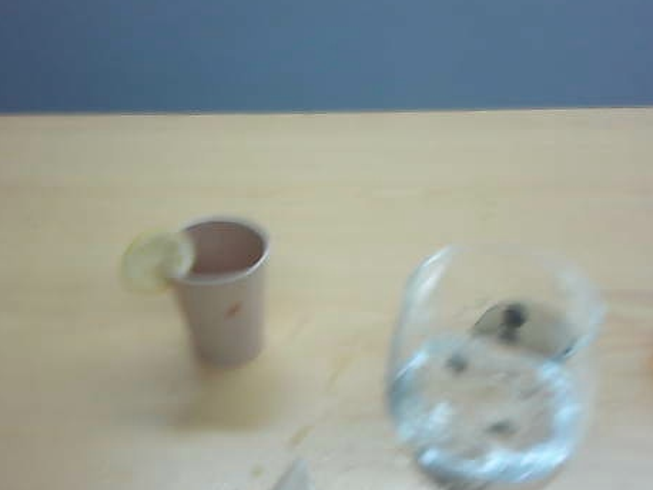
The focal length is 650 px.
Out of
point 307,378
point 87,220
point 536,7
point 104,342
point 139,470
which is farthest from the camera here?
point 536,7

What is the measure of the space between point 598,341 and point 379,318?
161 mm

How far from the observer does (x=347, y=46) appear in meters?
0.78

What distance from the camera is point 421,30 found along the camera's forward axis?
76.2 centimetres

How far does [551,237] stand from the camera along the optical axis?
23.20 inches

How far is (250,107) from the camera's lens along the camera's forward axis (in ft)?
2.78

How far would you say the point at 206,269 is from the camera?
477 millimetres

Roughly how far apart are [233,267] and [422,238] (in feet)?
0.65

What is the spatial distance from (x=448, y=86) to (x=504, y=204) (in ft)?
0.75

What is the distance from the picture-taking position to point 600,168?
680 millimetres

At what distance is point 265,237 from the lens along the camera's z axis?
1.440ft

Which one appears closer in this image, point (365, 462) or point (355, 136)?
point (365, 462)

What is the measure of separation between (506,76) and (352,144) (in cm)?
21.4

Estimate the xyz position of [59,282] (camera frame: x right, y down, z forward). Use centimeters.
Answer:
(-23.1, 3.3, 55.3)

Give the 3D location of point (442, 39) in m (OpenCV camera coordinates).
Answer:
(0.133, -0.237, 0.768)

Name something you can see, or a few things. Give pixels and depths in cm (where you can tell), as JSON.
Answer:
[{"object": "goblet", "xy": [492, 379]}, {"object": "lemon slice", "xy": [153, 261], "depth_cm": 41.6}]

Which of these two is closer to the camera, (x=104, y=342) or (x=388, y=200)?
(x=104, y=342)

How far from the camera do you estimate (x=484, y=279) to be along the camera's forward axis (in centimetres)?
53.9
